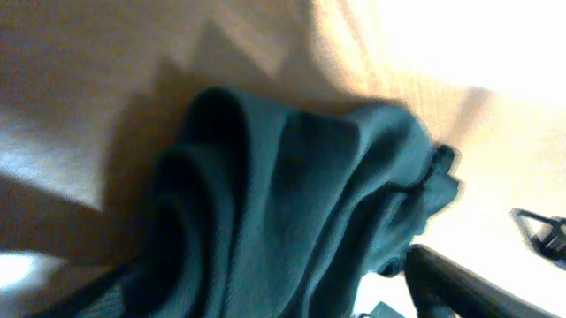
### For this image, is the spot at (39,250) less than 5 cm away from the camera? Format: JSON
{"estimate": false}

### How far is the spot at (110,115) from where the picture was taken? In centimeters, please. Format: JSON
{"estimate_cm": 6.6}

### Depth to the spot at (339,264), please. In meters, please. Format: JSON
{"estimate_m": 0.164}

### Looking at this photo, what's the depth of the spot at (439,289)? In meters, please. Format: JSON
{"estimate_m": 0.074}

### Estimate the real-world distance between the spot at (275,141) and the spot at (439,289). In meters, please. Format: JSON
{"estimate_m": 0.062}

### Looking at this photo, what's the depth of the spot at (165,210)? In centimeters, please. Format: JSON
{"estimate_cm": 7.7}

